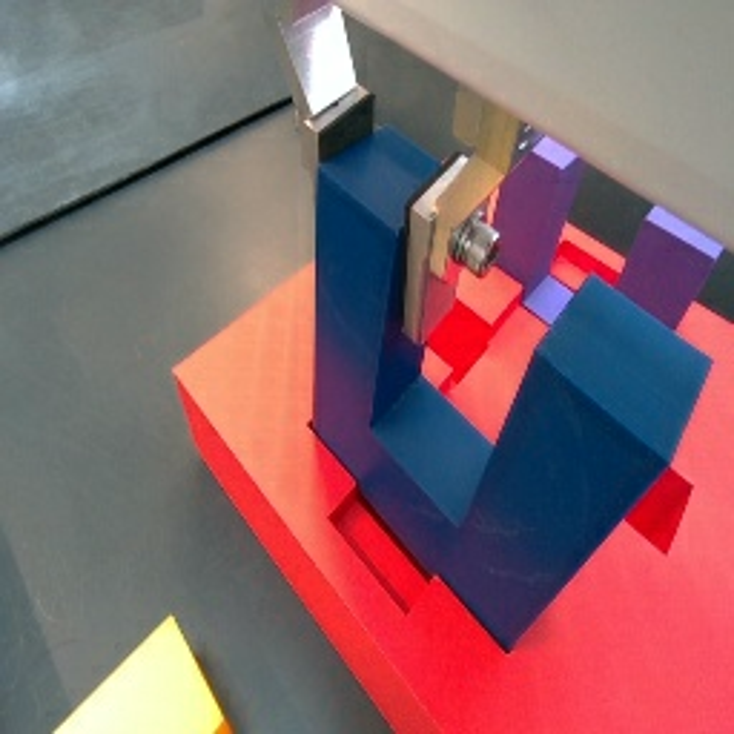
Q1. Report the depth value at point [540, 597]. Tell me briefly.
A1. In camera coordinates, point [540, 597] has a depth of 130 mm.

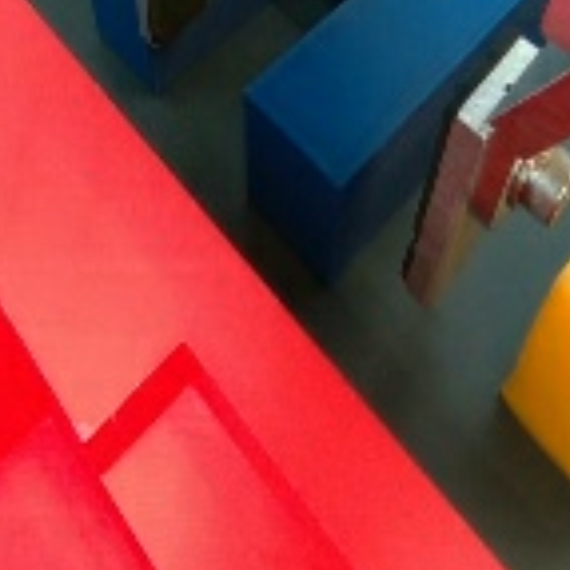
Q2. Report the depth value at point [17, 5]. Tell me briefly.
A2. In camera coordinates, point [17, 5] has a depth of 116 mm.

